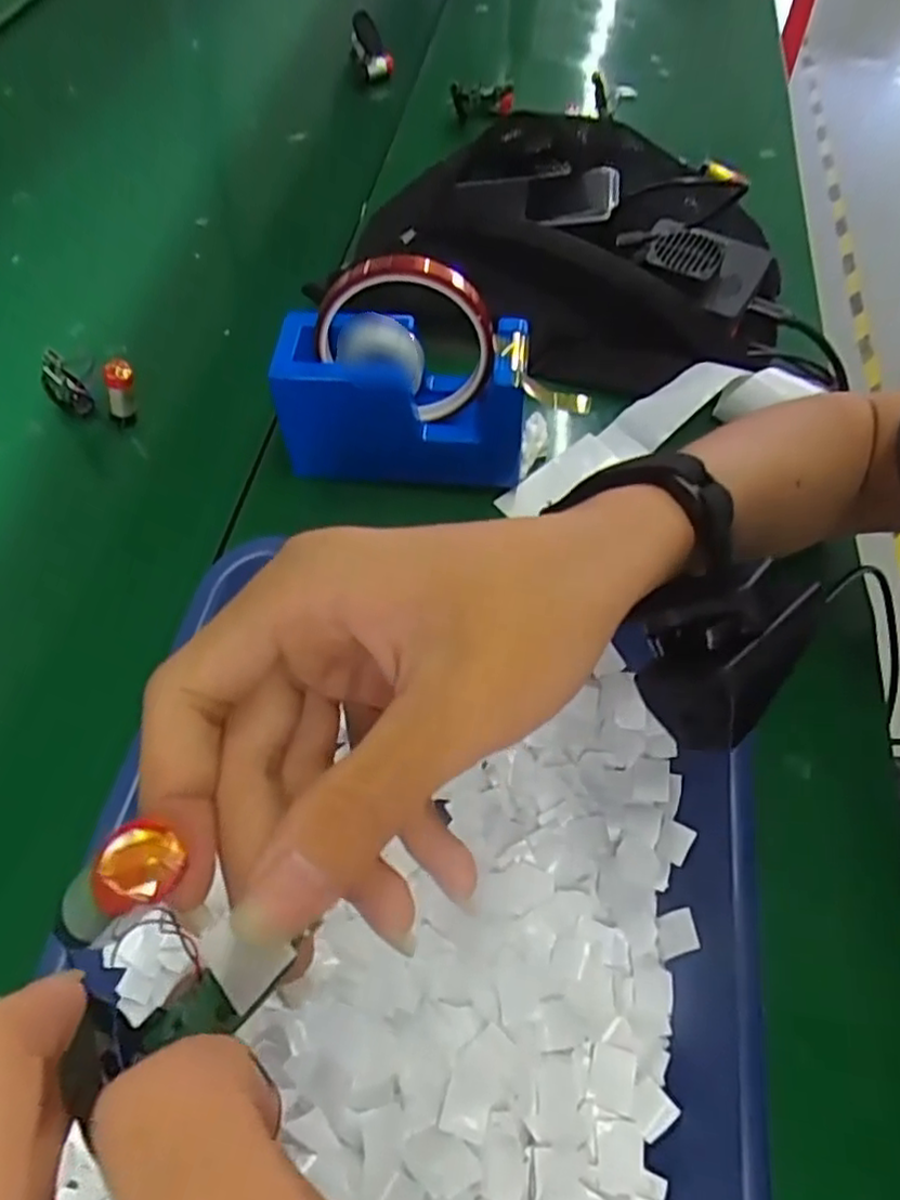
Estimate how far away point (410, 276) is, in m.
0.340
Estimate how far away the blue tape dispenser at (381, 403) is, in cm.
36.8
